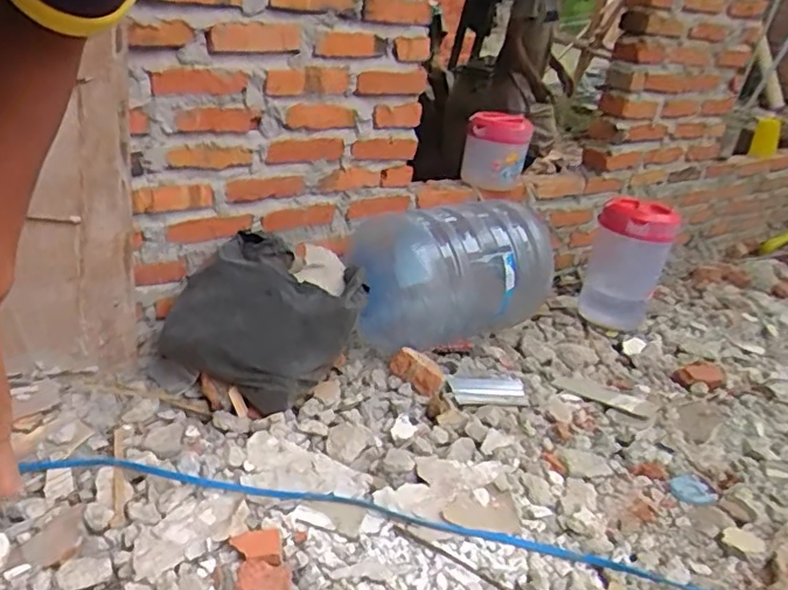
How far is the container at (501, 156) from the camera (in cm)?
145.6
